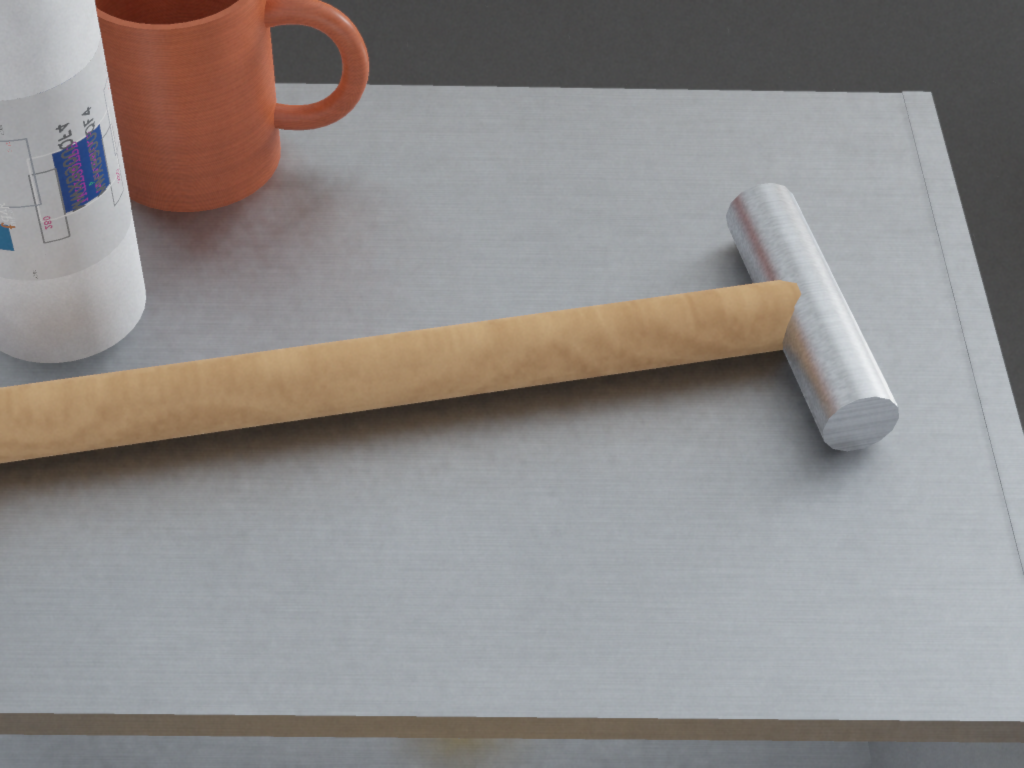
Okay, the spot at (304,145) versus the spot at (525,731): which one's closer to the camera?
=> The spot at (525,731) is in front.
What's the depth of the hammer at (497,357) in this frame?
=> Roughly 60.0 cm.
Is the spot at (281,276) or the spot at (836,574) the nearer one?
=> The spot at (836,574) is nearer the lens.
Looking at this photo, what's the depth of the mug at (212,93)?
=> About 64.3 cm.
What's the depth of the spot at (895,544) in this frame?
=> About 57.7 cm from the camera.
